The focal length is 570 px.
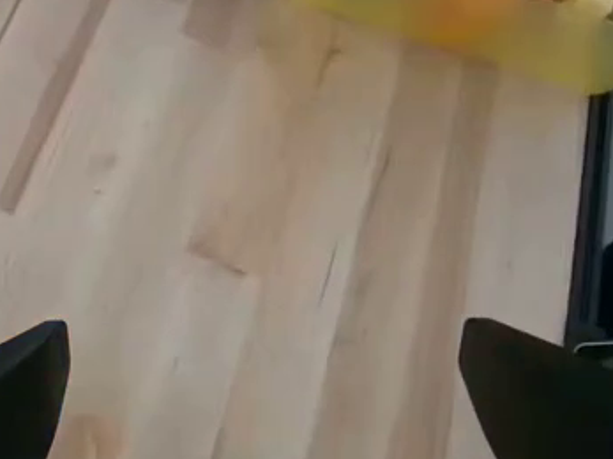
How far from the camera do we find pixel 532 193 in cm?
38.5

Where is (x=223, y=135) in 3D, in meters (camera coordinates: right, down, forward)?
(-0.047, -0.053, 0.319)

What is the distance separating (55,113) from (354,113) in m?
0.173

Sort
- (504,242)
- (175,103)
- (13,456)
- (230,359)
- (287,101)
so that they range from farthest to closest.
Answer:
(504,242) > (287,101) > (175,103) > (230,359) > (13,456)

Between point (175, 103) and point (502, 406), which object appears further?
point (175, 103)

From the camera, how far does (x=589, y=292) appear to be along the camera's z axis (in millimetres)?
379

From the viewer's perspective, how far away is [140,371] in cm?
26.9

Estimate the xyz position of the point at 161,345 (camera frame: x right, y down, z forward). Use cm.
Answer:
(-7.2, 5.7, 27.6)

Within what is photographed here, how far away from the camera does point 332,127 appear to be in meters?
0.346

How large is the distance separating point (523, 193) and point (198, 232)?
21.1 cm

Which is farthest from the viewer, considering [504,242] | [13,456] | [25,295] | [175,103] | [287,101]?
[504,242]

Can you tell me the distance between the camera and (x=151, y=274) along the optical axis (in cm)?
28.3

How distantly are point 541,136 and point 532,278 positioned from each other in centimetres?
9.8

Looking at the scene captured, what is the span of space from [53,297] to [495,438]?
0.223 meters

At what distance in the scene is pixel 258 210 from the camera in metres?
0.314

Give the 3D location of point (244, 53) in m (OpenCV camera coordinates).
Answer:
(-0.037, -0.104, 0.338)

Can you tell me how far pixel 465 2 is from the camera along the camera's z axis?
13.86 inches

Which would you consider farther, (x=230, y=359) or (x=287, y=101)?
(x=287, y=101)

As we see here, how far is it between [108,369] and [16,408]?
0.644 ft

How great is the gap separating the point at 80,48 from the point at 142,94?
4.3 cm

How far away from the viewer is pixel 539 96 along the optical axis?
41.0 centimetres

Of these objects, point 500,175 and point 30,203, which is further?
point 500,175

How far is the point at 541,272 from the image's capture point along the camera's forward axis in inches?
14.61
